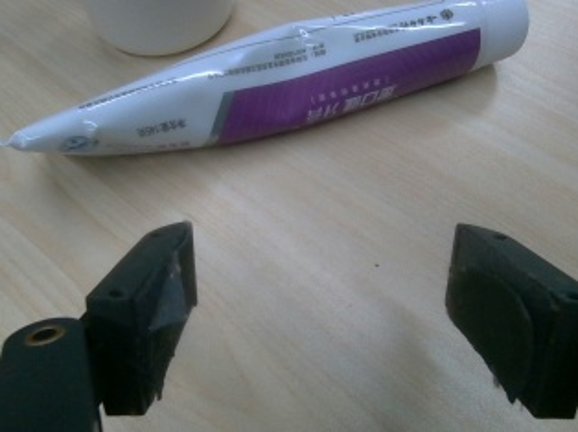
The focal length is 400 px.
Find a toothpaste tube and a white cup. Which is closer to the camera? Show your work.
Toothpaste tube: at (306, 72), depth ≈ 14.7 cm
White cup: at (146, 26), depth ≈ 17.2 cm
Compare the depths: 14.7 < 17.2
Answer: toothpaste tube
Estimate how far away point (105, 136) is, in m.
0.13
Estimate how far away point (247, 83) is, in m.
0.14
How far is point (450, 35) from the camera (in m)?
0.15
